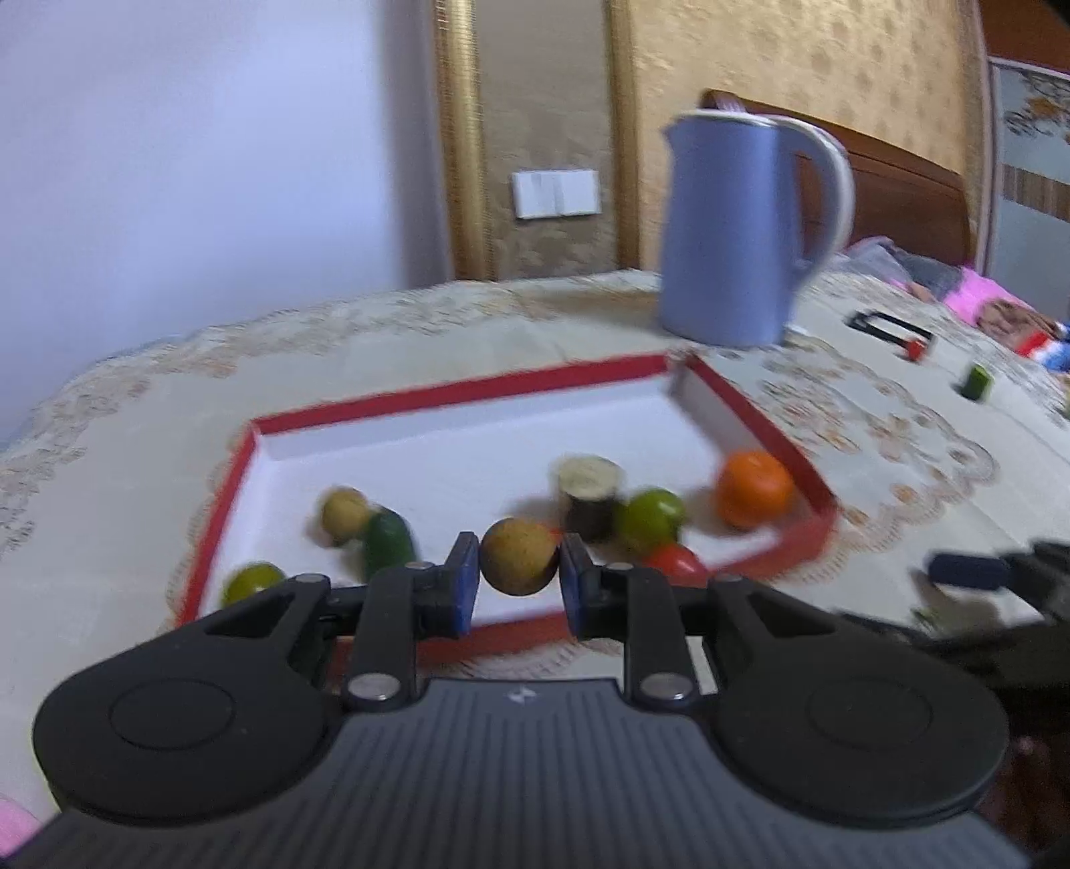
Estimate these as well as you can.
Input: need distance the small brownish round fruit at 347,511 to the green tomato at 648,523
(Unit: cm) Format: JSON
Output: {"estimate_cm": 14.7}
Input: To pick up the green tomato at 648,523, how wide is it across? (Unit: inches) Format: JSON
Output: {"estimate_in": 1.4}
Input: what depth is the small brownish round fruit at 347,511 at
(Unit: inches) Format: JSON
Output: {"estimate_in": 9.4}
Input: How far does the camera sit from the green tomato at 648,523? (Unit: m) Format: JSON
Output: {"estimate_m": 0.219}
